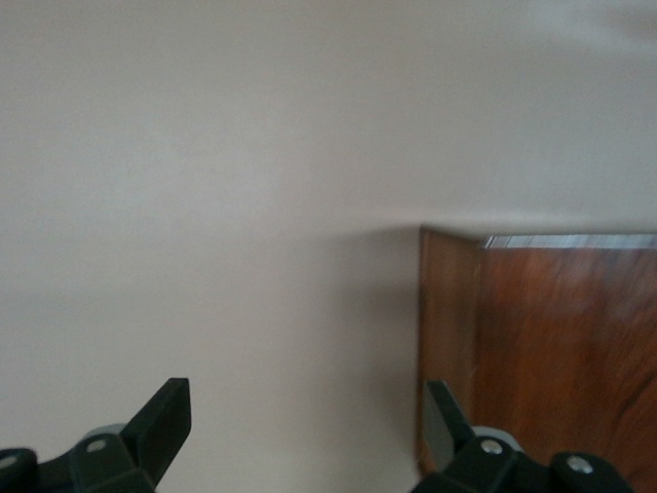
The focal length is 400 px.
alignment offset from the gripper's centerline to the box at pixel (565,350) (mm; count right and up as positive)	(209, -38)
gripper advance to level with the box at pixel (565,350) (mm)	169
